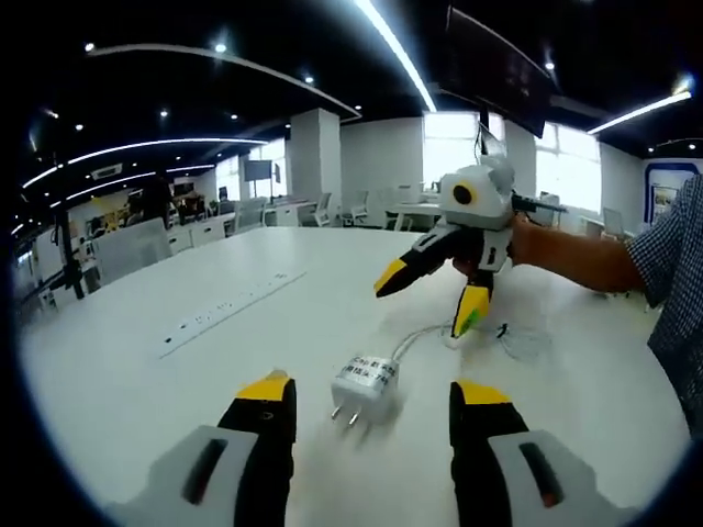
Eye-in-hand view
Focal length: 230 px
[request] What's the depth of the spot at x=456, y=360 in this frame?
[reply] 19.2 centimetres.
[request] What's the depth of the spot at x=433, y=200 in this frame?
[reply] 249.8 centimetres.
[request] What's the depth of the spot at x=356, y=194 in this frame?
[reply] 456.0 centimetres.
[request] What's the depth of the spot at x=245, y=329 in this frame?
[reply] 24.6 centimetres.
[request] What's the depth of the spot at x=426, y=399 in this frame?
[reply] 15.4 centimetres.
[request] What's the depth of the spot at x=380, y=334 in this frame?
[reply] 24.1 centimetres.
